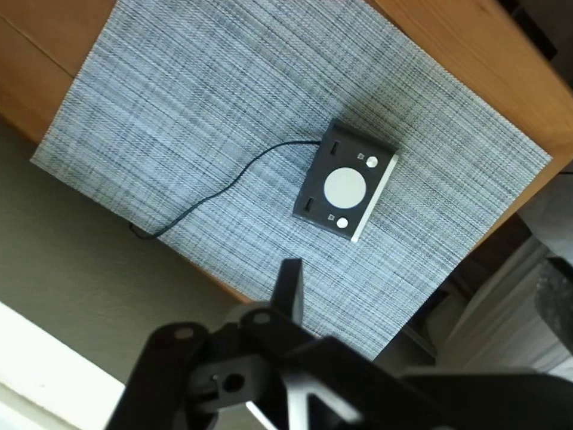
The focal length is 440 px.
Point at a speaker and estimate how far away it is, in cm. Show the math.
Location: (345, 185)
Edges: (323, 228), (366, 134)
Apparent size = √((366 - 323)² + (228 - 134)²) = 103 px
Actual size ≈ 9.9 cm
Depth = focal length × actual size / apparent size = 440 × 9.9 / 103 = 42.3 cm
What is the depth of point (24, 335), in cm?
40.1
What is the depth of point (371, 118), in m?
0.46
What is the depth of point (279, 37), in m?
0.43
